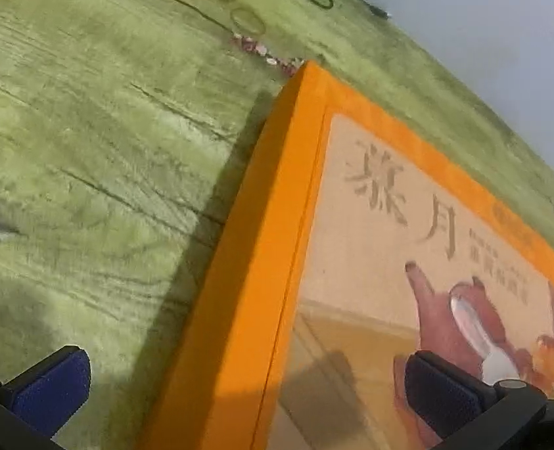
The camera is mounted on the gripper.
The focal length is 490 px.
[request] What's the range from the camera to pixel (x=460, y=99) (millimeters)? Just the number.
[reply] 525
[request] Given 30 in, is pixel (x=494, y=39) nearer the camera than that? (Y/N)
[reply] Y.
